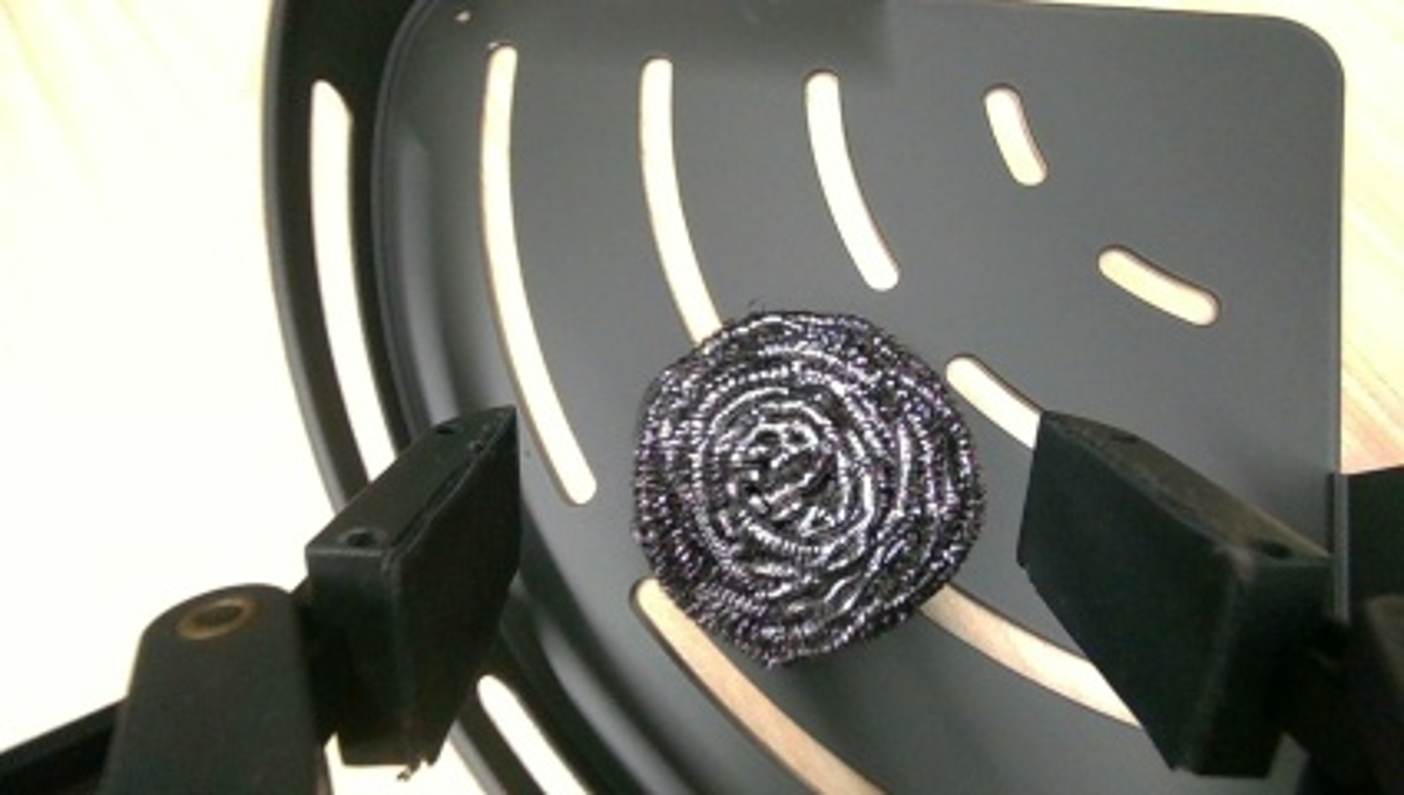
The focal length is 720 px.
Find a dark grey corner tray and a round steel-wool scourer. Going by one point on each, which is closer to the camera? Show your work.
Dark grey corner tray: pixel (1183, 104), depth ≈ 15.8 cm
Round steel-wool scourer: pixel (812, 491), depth ≈ 11.2 cm
Depths: 11.2 < 15.8
Closer to the camera: round steel-wool scourer
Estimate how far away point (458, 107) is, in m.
0.18
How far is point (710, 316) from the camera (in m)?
0.16
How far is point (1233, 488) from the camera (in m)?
0.14
